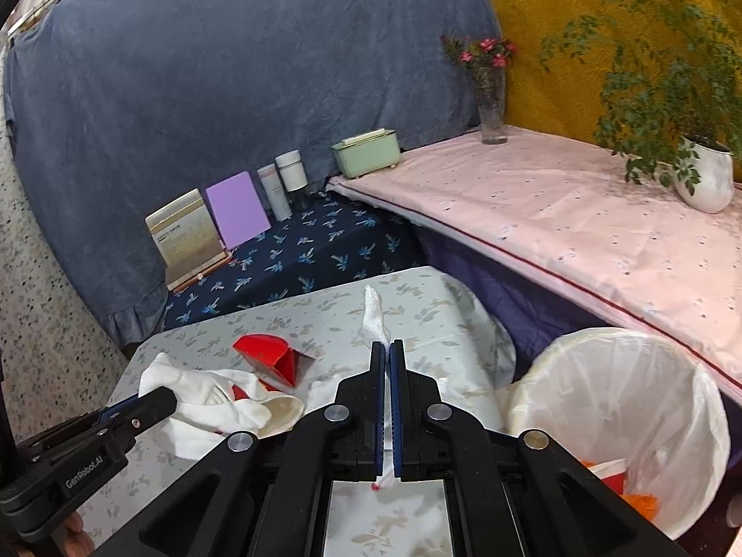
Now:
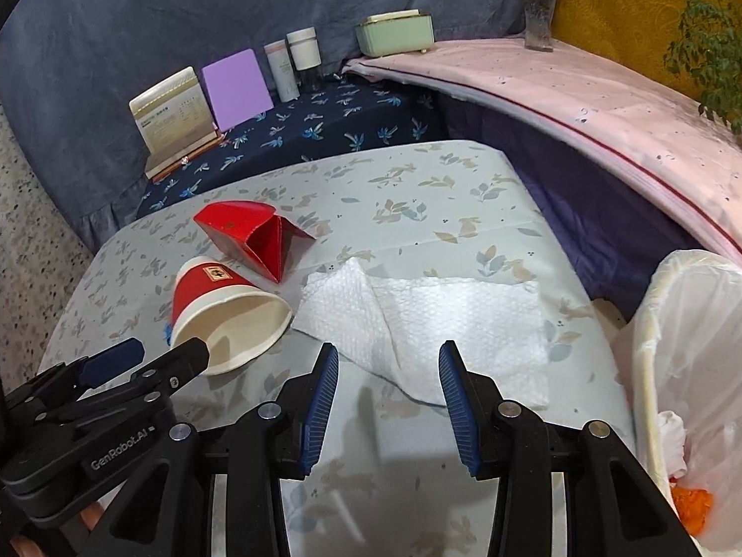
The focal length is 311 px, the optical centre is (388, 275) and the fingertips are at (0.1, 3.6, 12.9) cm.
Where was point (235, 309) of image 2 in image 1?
[271, 406]
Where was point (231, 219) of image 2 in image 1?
[262, 349]
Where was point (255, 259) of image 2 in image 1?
[278, 374]
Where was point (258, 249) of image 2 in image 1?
[280, 368]
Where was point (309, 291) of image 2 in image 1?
[313, 393]
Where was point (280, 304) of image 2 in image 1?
[296, 401]
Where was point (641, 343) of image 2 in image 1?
[513, 408]
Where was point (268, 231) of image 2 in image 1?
[285, 357]
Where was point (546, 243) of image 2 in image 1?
[461, 349]
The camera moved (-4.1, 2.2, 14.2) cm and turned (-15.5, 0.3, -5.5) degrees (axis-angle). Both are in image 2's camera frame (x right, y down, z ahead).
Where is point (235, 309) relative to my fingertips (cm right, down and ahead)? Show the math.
Same point in image 1: (271, 406)
Lens distortion: too large to triangulate
Estimated depth ≈ 16.5 cm
Right of the camera ≈ -9.0 cm
Down from the camera ≈ 2.0 cm
Offset = (right, down, depth) - fingertips = (-9.0, 2.0, 16.5) - (0.1, 3.6, 12.9) = (-9.1, -1.6, 3.6) cm
Between the fingers? no
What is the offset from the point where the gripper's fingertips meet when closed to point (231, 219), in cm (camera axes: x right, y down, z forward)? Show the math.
Same point in image 1: (262, 349)
Lens distortion: too large to triangulate
Estimated depth ≈ 20.1 cm
Right of the camera ≈ -11.3 cm
Down from the camera ≈ -4.1 cm
Offset = (right, down, depth) - fingertips = (-11.3, -4.1, 20.1) - (0.1, 3.6, 12.9) = (-11.4, -7.7, 7.2) cm
Between the fingers? no
